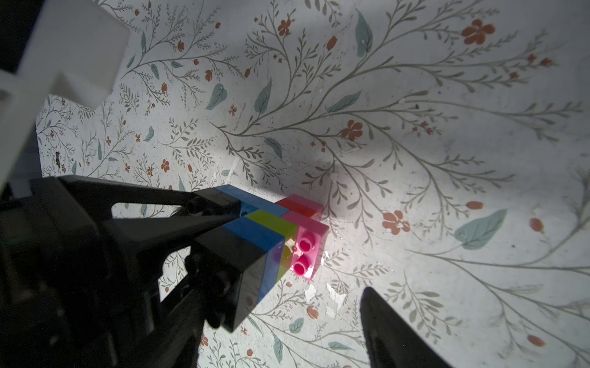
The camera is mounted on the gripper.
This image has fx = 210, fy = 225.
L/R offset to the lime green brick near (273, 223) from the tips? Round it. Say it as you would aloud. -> One centimetre left
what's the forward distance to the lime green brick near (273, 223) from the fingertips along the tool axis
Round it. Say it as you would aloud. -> Four centimetres
